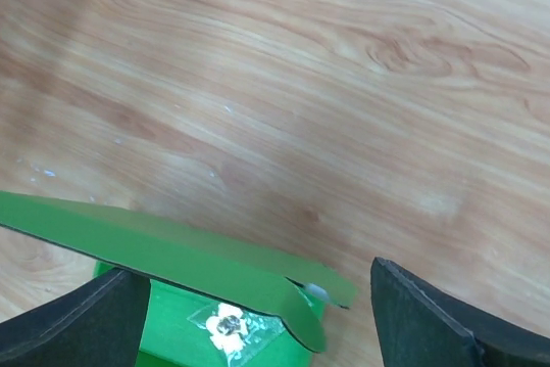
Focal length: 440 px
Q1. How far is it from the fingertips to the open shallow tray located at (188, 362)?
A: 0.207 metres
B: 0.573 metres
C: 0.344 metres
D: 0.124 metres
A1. D

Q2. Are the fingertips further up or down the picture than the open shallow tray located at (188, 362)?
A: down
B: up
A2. B

